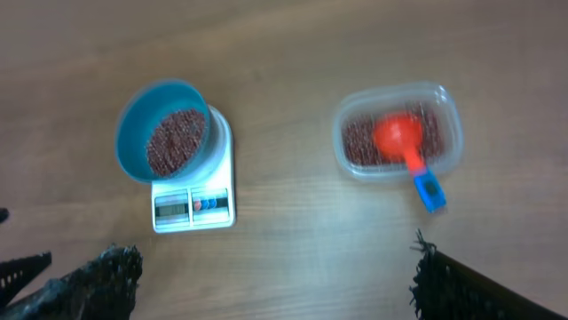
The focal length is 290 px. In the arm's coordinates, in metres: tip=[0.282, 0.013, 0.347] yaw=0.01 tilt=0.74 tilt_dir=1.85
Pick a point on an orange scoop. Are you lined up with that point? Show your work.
Orange scoop: at (397, 134)
Going straight down, the gripper lands at: (339, 246)
Offset right in the image ≈ 0.087 m
Offset up in the image ≈ 0.148 m
Image right, in the arm's axes = (cos(yaw), sin(yaw)) = (cos(0.01), sin(0.01)) = (1.000, 0.010)
Image up, in the arm's axes = (-sin(yaw), cos(yaw)) = (-0.010, 1.000)
Move = offset right · image right + offset up · image up = 0.087 · (1.000, 0.010) + 0.148 · (-0.010, 1.000) = (0.086, 0.149) m
New position = tip + move = (0.282, 0.013) + (0.086, 0.149) = (0.368, 0.162) m
Distance to move = √(0.086² + 0.149²) = 0.172 m
Lined up (within 0.02 m)? 0.172 ≥ 0.02, so no
